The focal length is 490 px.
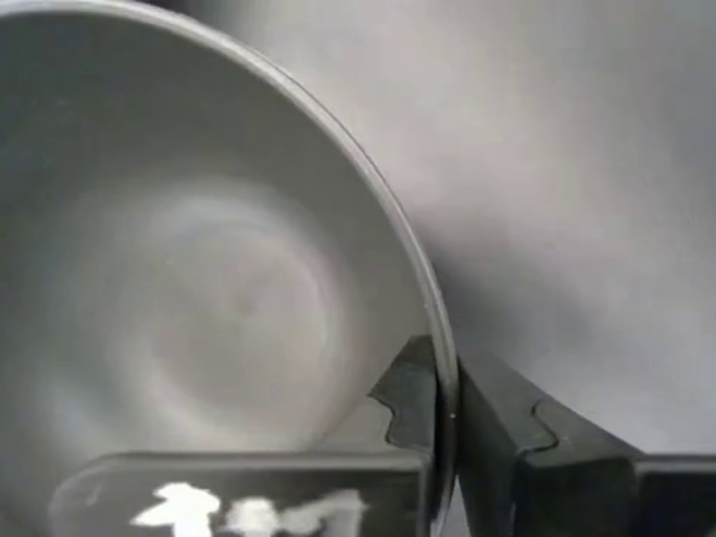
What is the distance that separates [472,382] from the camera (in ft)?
0.256

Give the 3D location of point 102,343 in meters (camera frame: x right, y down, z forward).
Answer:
(-0.079, 0.024, 0.156)

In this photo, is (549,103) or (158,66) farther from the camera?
(549,103)

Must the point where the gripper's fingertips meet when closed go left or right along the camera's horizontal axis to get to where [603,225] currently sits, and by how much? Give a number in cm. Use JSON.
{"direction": "right", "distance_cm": 7.5}

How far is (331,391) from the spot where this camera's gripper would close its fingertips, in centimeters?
4.6

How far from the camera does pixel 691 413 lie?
0.167 meters

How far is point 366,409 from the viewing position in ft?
0.228

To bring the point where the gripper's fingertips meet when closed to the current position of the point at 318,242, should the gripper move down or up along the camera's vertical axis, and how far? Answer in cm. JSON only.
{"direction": "up", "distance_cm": 2.6}

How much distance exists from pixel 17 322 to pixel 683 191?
0.746 ft

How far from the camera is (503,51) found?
0.611 ft

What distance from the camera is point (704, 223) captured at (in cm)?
16.8

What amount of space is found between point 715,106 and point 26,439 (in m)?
0.257

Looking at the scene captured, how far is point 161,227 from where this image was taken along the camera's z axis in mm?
148

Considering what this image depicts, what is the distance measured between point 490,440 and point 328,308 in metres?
0.080

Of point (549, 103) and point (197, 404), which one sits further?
point (549, 103)

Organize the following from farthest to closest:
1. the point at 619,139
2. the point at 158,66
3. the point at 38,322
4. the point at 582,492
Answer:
the point at 619,139 > the point at 38,322 > the point at 158,66 > the point at 582,492

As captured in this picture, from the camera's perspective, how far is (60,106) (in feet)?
0.407

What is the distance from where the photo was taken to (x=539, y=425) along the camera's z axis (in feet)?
0.205

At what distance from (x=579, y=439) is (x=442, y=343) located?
0.036 metres

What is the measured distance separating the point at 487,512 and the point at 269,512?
0.047 meters

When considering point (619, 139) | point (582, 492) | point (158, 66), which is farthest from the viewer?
point (619, 139)

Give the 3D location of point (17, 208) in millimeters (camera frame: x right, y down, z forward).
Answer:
(-94, -17, 140)

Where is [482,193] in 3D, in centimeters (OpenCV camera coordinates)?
(4.9, -2.9, 18.7)

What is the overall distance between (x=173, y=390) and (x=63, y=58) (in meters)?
0.096

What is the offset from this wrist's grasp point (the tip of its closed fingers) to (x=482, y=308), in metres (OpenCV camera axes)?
(0.030, -0.004, 0.077)

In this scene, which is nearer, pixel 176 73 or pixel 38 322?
pixel 176 73

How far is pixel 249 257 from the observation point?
0.484 feet
